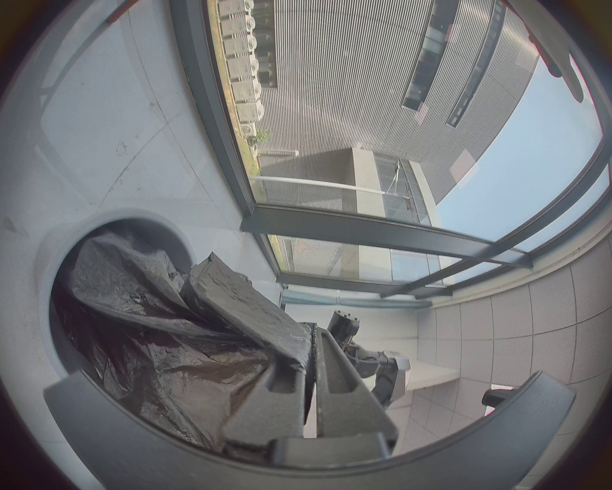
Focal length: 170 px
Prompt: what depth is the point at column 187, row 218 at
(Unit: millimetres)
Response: 460

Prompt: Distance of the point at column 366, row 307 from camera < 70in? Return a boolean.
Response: False

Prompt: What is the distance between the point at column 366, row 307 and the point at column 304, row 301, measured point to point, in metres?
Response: 1.130

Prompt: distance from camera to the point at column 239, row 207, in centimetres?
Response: 83.6

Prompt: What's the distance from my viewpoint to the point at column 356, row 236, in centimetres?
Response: 88.9

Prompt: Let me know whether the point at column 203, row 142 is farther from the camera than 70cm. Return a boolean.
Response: False

